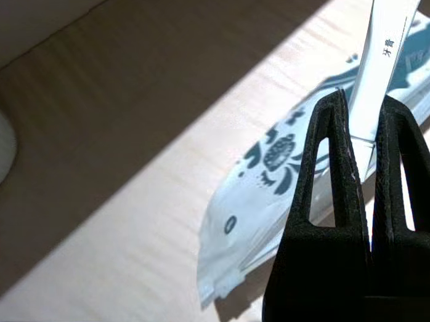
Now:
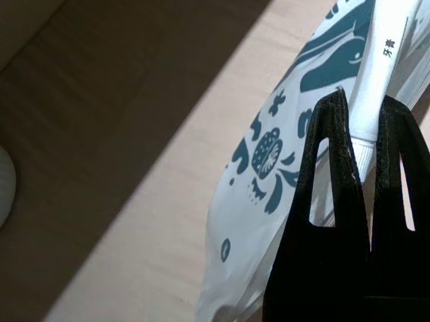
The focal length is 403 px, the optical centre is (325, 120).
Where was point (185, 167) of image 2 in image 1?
[175, 172]
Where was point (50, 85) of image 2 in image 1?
[64, 75]
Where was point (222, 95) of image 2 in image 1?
[220, 116]
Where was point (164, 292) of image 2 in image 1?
[133, 280]
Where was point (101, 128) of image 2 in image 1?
[104, 123]
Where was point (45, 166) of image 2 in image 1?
[44, 147]
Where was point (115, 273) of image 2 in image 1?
[90, 255]
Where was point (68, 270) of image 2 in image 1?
[45, 245]
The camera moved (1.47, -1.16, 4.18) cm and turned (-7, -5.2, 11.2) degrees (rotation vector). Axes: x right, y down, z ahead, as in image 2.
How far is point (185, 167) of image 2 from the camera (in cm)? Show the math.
Match in image 1: (175, 172)
Lens distortion: small
With the camera's turn undone = (175, 172) rotated by (7, 5.2, -11.2) degrees = (224, 145)
Shift in x = 224 - 185 = 39 px
Pixels from centre = 224 - 325 = -101 px
Depth = (focal length · move right - pixels from centre · move ahead) / shift = (403 · 1.47 - (-101) · 4.18) / 39 = (592.41 - (-422.18)) / 39 = 1014.59 / 39 = 26.0 cm
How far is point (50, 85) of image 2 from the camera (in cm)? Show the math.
Match in image 1: (64, 75)
Lens distortion: small
With the camera's turn undone = (64, 75) rotated by (7, 5.2, -11.2) degrees = (102, 75)
Shift in x = 102 - 50 = 52 px
Pixels from centre = 102 - 325 = -223 px
Depth = (focal length · move right - pixels from centre · move ahead) / shift = (403 · 1.47 - (-223) · 4.18) / 52 = (592.41 - (-932.14)) / 52 = 1524.55 / 52 = 29.3 cm
